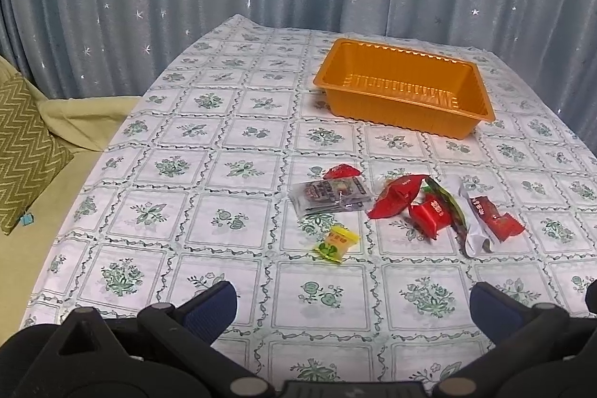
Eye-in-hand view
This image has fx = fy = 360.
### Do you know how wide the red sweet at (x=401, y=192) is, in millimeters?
roughly 31 millimeters

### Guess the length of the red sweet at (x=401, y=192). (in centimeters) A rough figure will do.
Maybe 7 centimeters.

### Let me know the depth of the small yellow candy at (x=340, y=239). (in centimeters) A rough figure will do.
About 36 centimeters.

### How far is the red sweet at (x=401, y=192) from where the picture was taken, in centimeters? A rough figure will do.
Roughly 37 centimeters from the viewpoint.

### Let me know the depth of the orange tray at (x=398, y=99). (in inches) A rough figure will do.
The depth is 19 inches.

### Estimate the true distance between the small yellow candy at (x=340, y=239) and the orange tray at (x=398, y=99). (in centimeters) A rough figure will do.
Somewhere around 24 centimeters.

